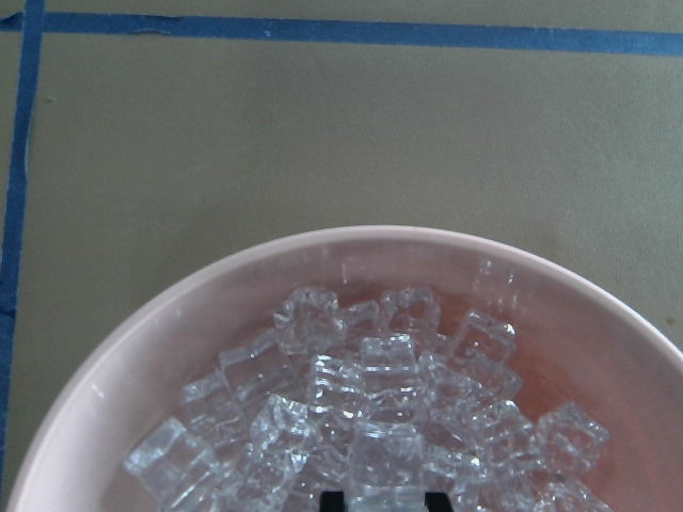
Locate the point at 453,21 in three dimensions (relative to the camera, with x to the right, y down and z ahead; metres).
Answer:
(0.051, -0.107, 0.226)

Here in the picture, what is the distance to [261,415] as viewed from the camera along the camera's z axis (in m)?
0.179

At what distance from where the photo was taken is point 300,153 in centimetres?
22.8

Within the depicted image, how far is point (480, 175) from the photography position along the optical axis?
0.733 ft

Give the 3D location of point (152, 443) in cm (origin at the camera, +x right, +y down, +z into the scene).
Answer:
(-6.8, 6.8, 17.6)

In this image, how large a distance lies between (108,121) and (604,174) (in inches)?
9.06

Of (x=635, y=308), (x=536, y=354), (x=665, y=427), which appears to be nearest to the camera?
(x=665, y=427)

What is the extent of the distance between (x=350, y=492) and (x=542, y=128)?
0.172m

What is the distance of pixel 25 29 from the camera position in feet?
0.778

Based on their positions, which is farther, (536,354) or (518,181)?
(518,181)

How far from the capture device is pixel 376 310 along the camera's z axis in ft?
0.591

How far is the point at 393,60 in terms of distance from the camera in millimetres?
227

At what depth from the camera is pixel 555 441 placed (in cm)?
17.3

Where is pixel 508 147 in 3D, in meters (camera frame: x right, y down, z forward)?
(0.075, -0.048, 0.223)

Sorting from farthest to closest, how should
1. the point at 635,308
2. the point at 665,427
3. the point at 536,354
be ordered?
the point at 635,308, the point at 536,354, the point at 665,427

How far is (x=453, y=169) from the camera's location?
0.735 feet

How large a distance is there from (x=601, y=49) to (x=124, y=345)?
0.229 metres

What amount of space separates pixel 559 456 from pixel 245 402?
0.372 feet

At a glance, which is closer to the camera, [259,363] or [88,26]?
[259,363]

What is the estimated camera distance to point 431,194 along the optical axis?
224 millimetres

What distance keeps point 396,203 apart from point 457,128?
0.144 ft

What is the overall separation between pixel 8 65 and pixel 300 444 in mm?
225

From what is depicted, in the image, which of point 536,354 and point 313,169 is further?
point 313,169
